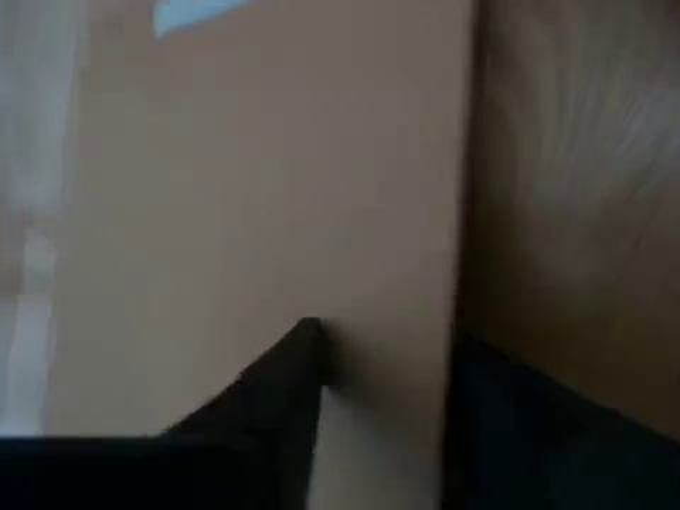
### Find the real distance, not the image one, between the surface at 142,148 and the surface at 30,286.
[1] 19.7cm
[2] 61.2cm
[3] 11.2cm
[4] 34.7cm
[3]

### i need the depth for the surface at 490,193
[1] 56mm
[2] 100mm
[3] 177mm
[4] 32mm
[2]

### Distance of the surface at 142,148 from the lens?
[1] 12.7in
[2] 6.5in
[2]

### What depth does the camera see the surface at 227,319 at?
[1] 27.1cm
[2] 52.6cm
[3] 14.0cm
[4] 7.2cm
[3]

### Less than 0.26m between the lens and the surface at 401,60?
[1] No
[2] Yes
[2]

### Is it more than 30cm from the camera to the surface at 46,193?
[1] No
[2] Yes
[1]

